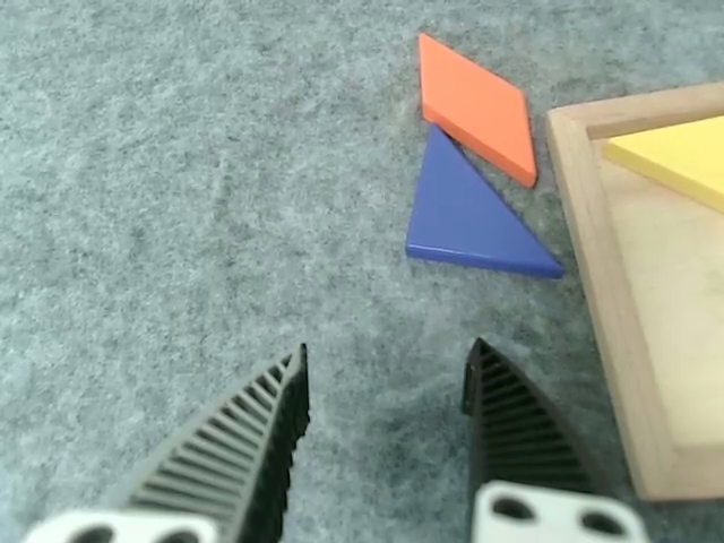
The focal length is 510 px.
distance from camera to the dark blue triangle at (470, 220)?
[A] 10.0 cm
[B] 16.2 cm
B
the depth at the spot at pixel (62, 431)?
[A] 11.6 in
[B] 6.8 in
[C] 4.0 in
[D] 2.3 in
B
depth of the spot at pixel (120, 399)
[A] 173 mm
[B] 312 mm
A
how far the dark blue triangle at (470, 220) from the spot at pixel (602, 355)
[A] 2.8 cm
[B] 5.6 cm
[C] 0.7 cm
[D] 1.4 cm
B
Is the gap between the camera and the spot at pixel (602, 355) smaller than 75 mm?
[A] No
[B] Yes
A
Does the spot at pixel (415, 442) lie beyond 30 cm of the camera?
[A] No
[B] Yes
A
